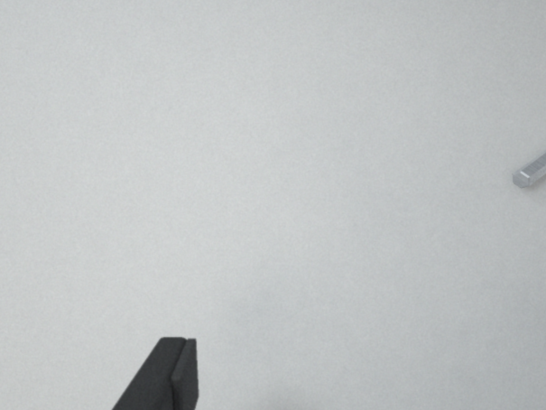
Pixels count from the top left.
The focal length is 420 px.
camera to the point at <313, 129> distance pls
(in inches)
Close to 7.4 in.

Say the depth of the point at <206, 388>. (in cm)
It's roughly 11.6 cm from the lens.

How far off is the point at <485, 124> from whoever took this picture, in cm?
About 19.7 cm from the camera.

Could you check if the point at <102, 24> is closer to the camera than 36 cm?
yes

